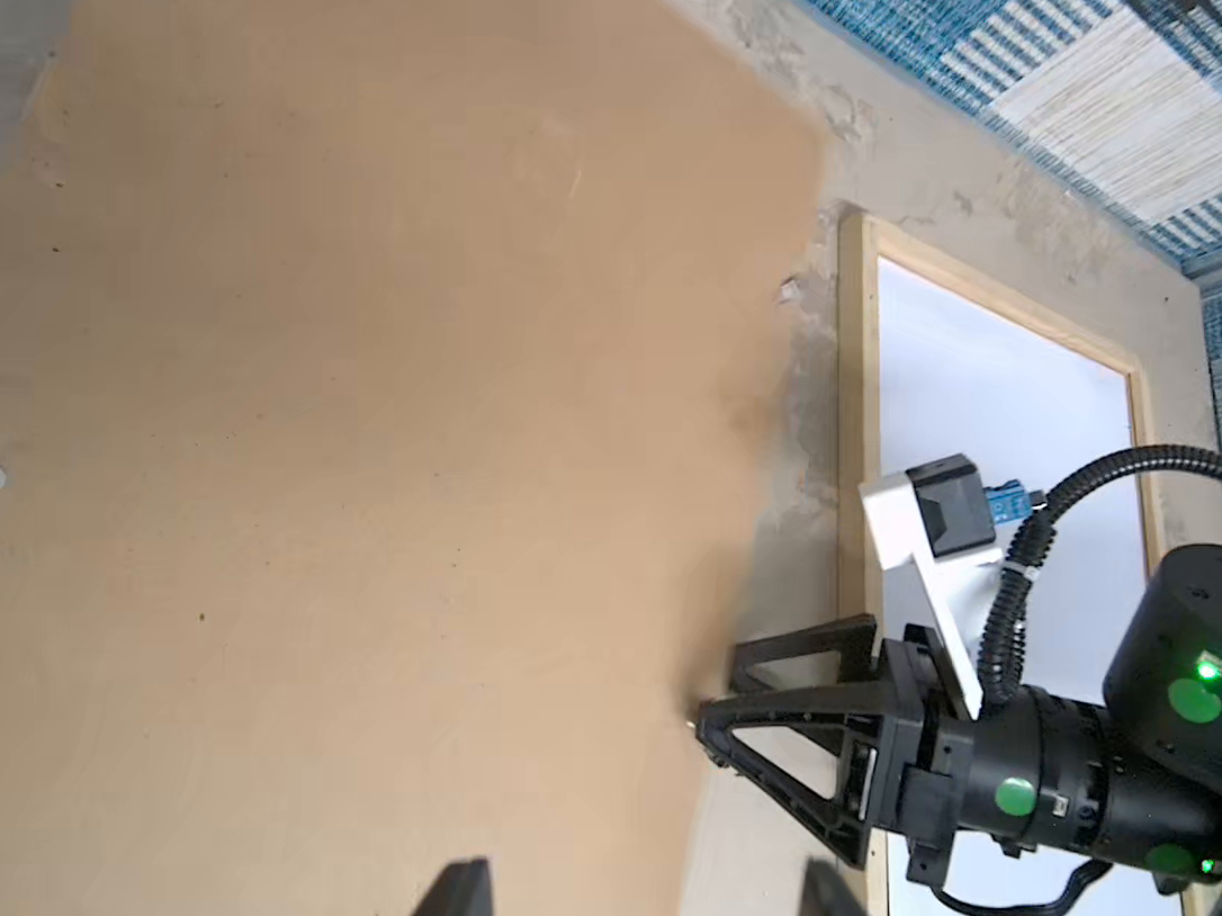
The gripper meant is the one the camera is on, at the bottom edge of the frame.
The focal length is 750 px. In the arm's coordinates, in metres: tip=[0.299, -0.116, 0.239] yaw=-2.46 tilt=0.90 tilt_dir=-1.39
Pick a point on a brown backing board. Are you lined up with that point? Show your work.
Brown backing board: pixel (303, 463)
Where the gripper would land if lowered straight down: (319, 781)
Gap right in the picture ≈ -0.019 m
Gap up in the picture ≈ 0.112 m
Picture right, in the arm's axes = (cos(yaw), sin(yaw)) = (cos(-2.46), sin(-2.46)) = (-0.777, -0.630)
Picture up, in the arm's axes = (-sin(yaw), cos(yaw)) = (0.630, -0.777)
Move = gap right × picture right + gap up × picture up = -0.019 × (-0.777, -0.630) + 0.112 × (0.630, -0.777) = (0.085, -0.075) m
New position = tip + move = (0.299, -0.116) + (0.085, -0.075) = (0.384, -0.191) m
Length of the move = √(0.085² + (-0.075)²) = 0.113 m
Lined up (within 0.02 m)? 0.113 ≥ 0.02, so no
